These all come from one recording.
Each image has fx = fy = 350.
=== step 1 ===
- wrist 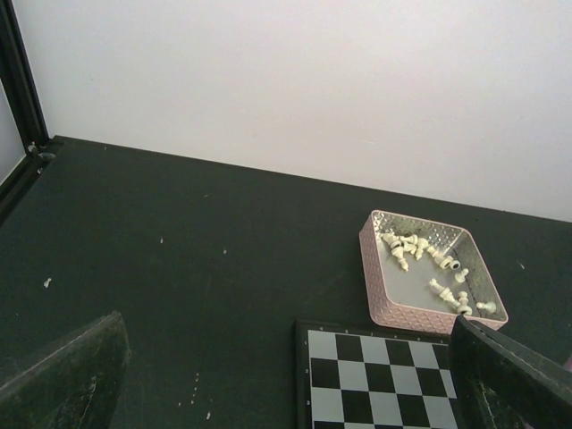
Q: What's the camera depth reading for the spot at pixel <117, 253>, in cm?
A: 44.0
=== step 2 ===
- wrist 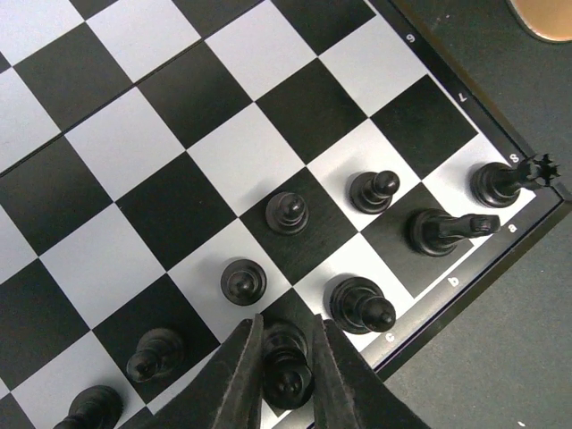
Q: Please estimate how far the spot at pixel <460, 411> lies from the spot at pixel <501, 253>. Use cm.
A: 6.5
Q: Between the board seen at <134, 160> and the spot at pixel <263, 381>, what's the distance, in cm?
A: 8.8
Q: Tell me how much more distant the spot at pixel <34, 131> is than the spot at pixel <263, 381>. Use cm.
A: 3.0
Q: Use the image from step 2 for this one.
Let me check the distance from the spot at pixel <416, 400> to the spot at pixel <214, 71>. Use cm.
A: 15.0
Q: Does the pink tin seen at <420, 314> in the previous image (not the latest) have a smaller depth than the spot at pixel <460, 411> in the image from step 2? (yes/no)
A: no
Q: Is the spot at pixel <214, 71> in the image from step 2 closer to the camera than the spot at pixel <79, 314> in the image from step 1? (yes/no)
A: yes
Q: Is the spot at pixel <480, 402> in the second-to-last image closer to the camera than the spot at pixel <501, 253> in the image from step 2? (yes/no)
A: yes
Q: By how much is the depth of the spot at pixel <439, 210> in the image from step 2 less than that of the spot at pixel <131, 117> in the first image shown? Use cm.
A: 44.7
